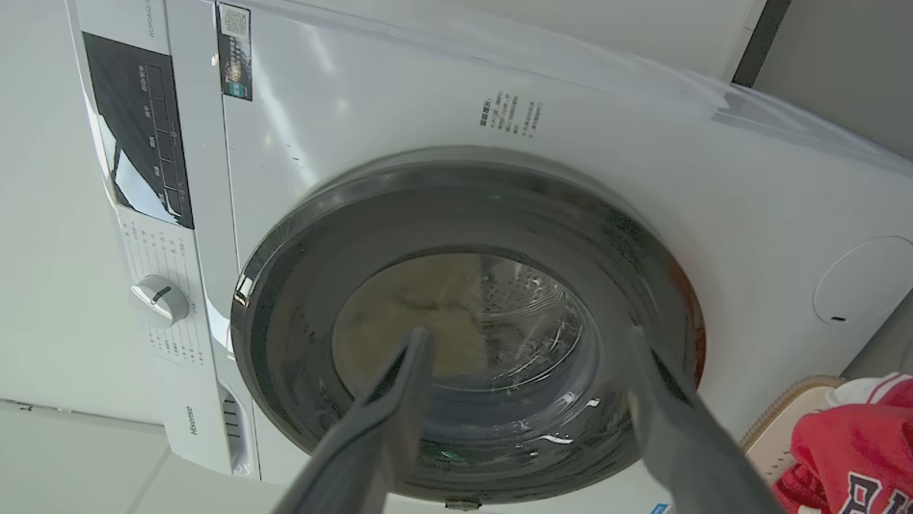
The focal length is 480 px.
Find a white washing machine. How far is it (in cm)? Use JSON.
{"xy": [396, 164], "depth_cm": 37.0}
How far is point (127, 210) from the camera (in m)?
0.441
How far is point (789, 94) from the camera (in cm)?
82.3
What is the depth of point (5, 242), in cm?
105.3
